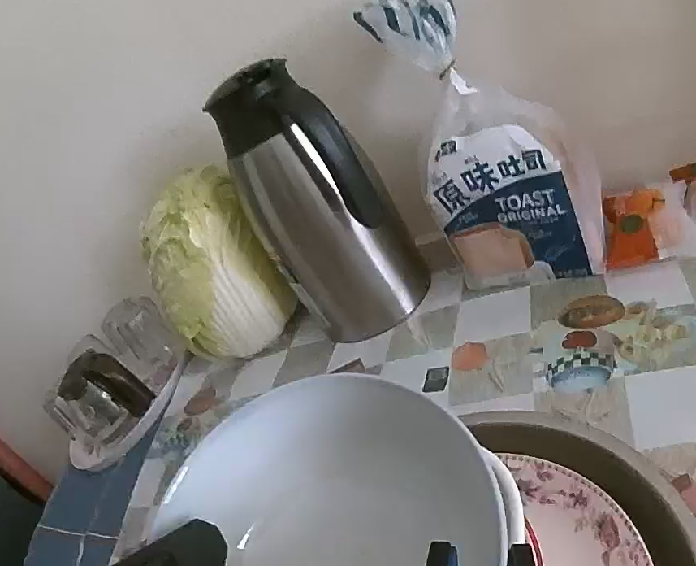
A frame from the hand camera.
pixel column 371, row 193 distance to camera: 38.3 cm
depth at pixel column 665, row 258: 35.5 cm
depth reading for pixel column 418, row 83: 48.7 cm
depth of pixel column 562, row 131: 36.7 cm
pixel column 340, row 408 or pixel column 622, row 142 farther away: Pixel column 622, row 142
